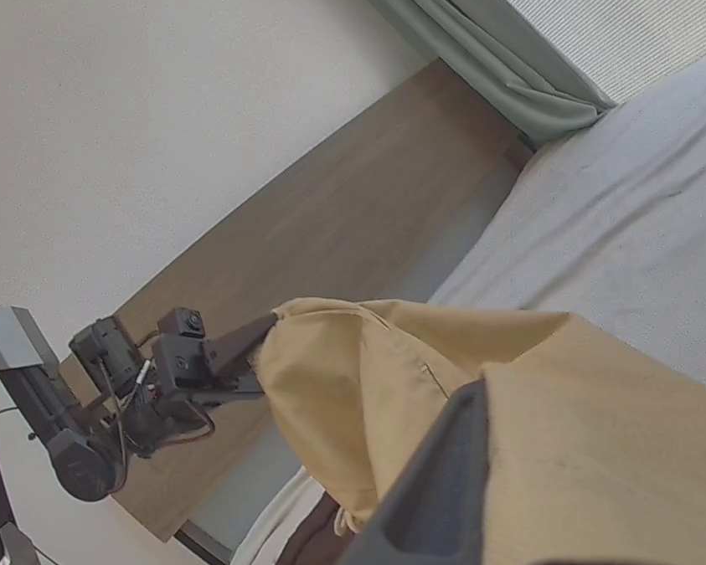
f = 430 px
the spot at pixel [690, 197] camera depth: 46cm
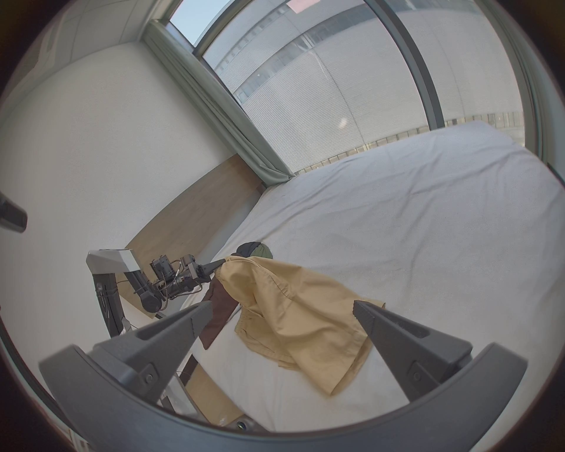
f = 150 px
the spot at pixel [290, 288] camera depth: 38cm
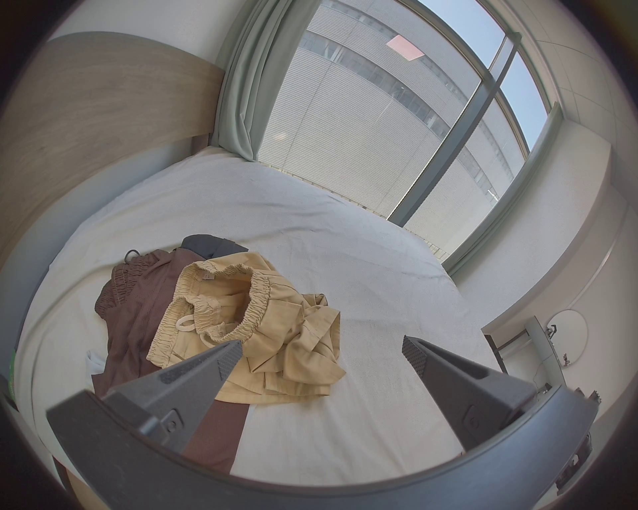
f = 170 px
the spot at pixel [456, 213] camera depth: 147cm
